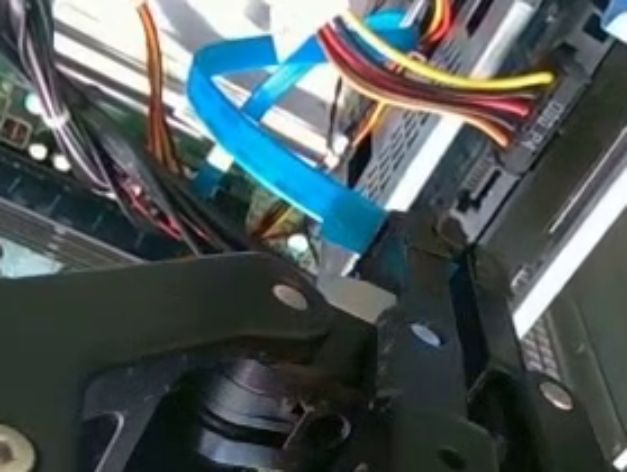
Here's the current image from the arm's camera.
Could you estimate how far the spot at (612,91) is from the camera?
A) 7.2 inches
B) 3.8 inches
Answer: A) 7.2 inches
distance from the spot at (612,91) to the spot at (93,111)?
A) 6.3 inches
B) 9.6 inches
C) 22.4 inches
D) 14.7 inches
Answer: A) 6.3 inches
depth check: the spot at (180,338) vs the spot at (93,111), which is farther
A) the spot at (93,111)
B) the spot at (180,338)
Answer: A) the spot at (93,111)
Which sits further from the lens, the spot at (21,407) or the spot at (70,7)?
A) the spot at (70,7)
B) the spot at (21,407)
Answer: A) the spot at (70,7)
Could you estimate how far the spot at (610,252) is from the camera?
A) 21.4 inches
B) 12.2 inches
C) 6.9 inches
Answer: B) 12.2 inches
